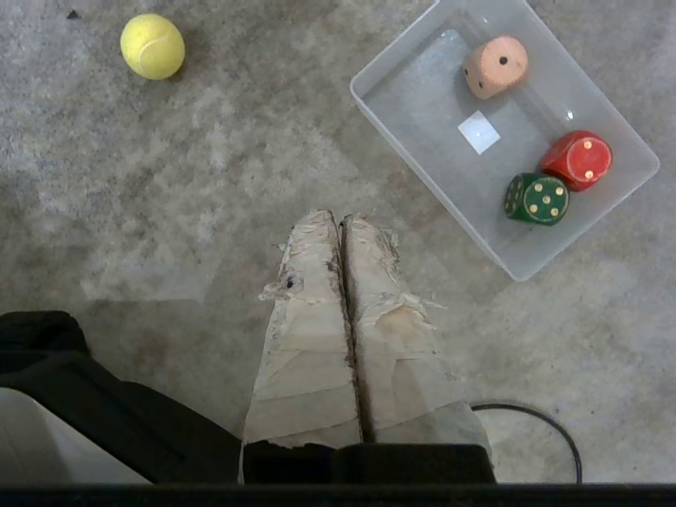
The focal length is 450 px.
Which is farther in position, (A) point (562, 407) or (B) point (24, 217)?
(A) point (562, 407)

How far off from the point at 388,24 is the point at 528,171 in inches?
9.01

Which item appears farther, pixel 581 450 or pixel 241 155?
pixel 581 450

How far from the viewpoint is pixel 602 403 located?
0.567 meters

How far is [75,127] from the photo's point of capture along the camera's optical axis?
512 millimetres

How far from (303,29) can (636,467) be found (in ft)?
2.150

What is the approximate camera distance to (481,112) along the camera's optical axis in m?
0.522

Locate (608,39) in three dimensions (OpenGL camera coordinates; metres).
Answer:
(0.296, 0.236, -0.521)

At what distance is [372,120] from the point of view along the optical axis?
48.1 cm

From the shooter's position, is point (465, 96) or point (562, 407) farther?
point (562, 407)

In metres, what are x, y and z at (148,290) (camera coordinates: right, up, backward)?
(-0.233, -0.045, -0.536)

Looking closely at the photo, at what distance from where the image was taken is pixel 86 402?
1.075 feet

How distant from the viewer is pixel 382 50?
0.515 meters

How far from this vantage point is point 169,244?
1.741 ft

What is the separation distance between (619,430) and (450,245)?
0.307 meters

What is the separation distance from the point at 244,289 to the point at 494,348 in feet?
1.008

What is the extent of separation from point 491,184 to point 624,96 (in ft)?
0.565

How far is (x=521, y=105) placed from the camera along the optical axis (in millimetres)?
522

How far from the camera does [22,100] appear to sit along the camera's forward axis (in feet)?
1.661

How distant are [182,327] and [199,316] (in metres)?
0.027

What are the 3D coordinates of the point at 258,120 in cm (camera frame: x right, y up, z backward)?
(-9.3, 15.4, -51.8)
